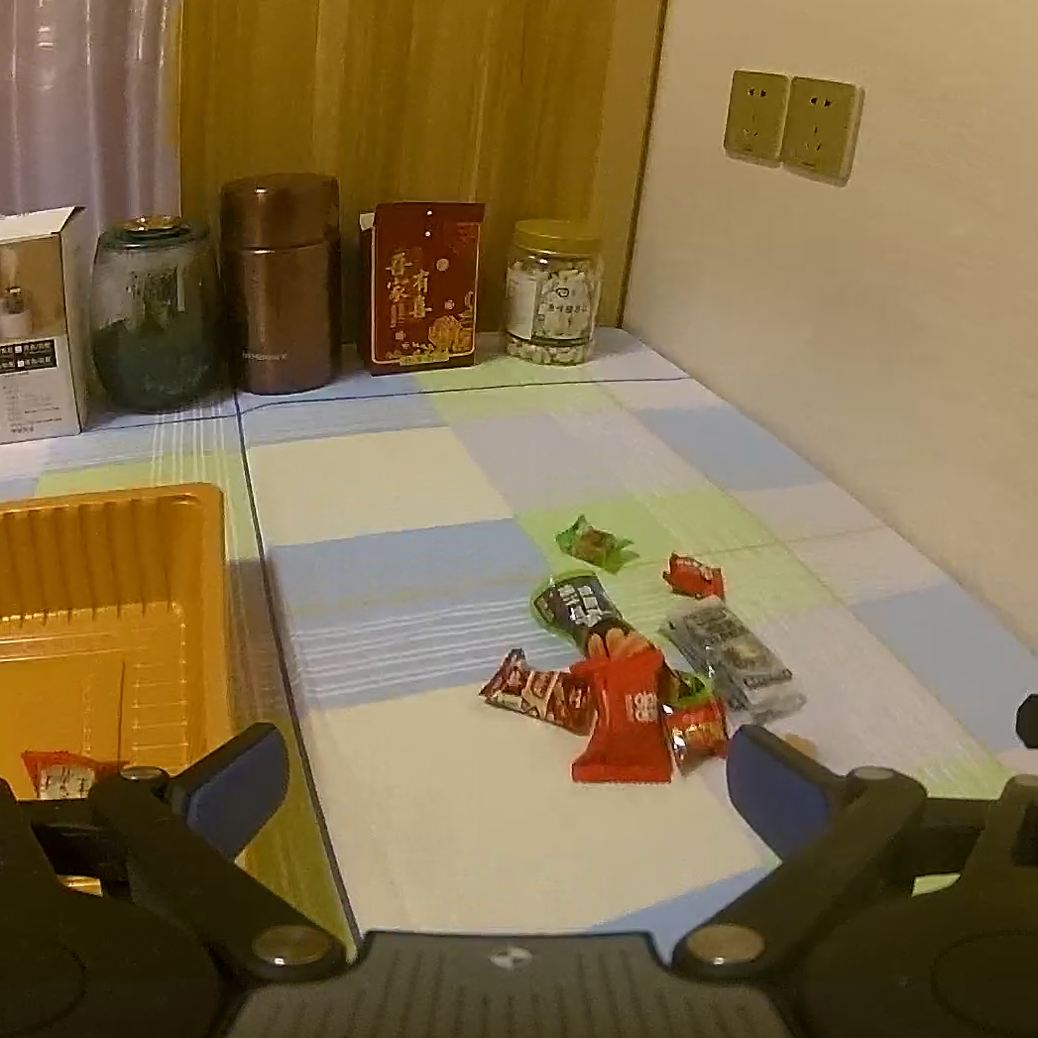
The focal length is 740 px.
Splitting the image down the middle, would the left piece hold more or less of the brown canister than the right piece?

More

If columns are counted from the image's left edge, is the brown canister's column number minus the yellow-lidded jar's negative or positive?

Negative

